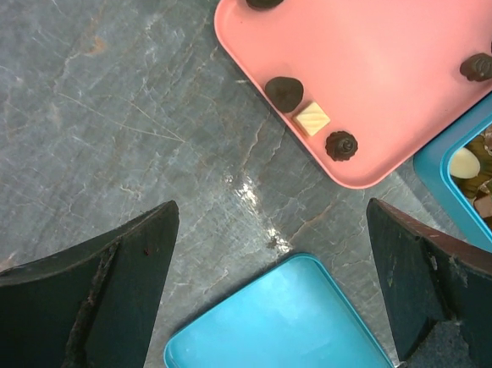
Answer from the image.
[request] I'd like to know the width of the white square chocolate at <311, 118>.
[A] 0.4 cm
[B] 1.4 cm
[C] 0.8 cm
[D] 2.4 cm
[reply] D
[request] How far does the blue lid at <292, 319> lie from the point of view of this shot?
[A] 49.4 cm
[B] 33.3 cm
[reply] B
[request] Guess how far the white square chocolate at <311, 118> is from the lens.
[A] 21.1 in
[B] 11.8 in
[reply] B
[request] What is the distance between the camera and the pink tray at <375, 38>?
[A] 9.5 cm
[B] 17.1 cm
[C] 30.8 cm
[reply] C
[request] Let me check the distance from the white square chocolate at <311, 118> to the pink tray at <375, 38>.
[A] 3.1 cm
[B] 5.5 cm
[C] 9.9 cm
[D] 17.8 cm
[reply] C
